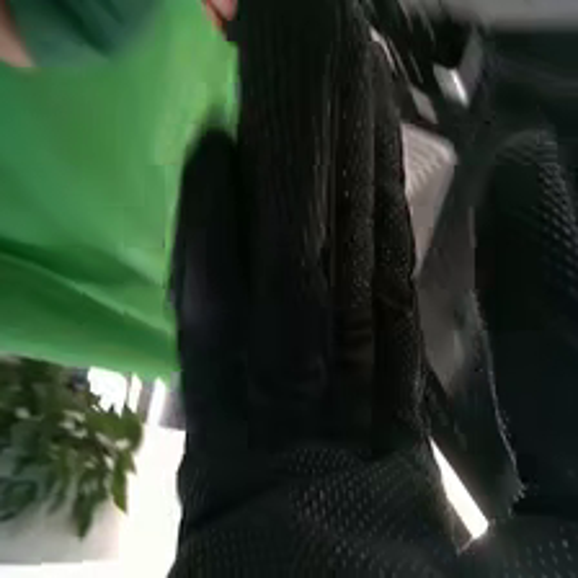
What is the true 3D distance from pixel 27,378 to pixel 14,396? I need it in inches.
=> Best guess: 3.8 in.
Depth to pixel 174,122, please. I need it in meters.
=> Maybe 1.116 m.
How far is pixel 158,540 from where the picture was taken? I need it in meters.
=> It's 2.543 m away.
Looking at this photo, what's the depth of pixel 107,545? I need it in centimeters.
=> Approximately 221.8 cm.
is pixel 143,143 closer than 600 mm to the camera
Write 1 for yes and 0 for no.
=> 0
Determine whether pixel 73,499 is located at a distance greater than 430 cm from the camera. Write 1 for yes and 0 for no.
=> 0
